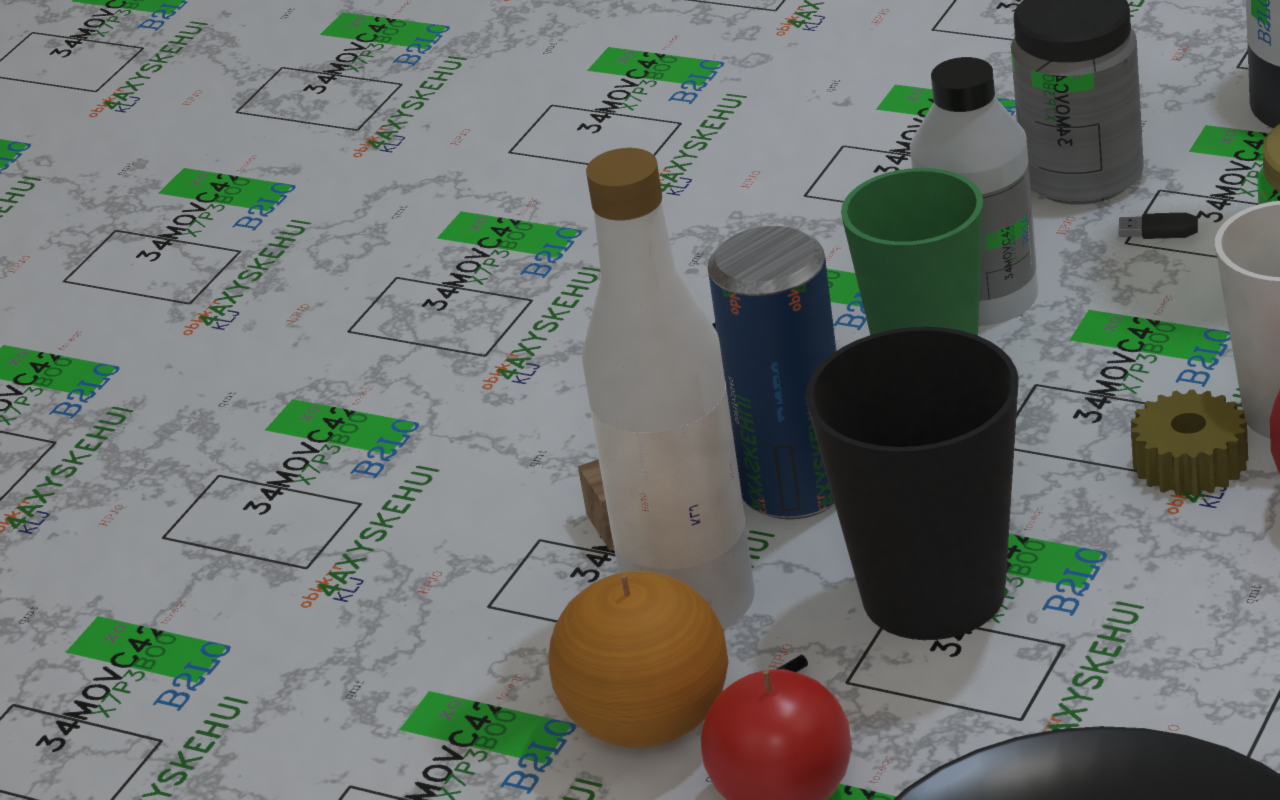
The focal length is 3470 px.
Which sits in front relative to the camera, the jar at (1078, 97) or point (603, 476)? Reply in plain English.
point (603, 476)
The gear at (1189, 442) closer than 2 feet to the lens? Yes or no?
No
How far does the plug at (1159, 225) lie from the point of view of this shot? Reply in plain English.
Roughly 5.8 feet.
